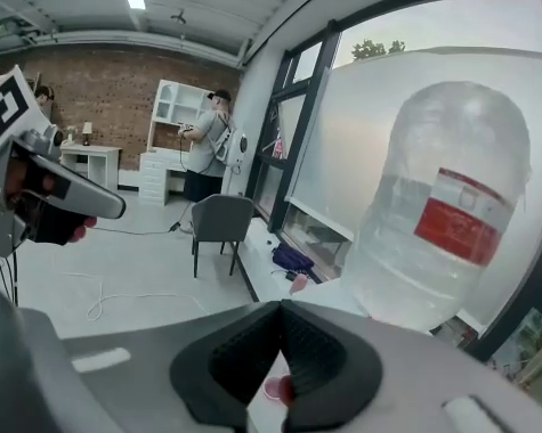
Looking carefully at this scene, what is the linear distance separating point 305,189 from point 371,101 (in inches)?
32.98

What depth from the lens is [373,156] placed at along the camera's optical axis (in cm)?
88.7

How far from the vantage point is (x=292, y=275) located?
3.773 feet

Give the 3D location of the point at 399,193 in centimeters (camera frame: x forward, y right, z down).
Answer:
(22.1, 19.4, -3.5)

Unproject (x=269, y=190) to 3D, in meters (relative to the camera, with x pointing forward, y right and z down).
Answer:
(2.240, -0.016, -0.336)

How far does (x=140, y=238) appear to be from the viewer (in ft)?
5.265

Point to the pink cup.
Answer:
(274, 389)

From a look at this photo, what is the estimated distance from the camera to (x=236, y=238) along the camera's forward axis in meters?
1.330

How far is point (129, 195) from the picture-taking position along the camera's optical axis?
7.911 feet

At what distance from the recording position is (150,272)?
4.137 ft

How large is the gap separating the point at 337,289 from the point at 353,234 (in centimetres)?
68.9

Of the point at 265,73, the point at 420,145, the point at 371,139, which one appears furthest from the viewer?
the point at 265,73

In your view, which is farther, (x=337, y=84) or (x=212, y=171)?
(x=212, y=171)

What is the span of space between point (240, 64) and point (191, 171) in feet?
7.253

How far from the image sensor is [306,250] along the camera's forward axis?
1437mm

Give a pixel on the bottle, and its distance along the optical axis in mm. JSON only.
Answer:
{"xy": [439, 221], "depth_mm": 167}

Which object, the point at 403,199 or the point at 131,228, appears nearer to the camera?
the point at 403,199

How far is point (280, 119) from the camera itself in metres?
2.006

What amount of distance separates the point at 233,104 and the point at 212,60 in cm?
86.3
